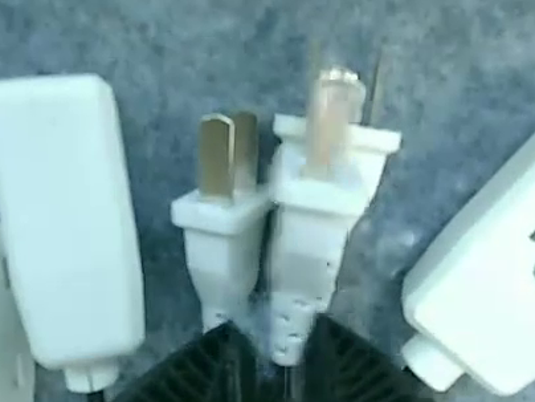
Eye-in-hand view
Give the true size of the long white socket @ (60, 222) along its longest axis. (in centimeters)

6.1 cm

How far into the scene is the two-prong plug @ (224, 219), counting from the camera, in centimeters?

10.6 cm

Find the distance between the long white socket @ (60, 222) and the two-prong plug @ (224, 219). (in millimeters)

28 mm

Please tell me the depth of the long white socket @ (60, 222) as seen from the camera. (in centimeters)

10.1 cm

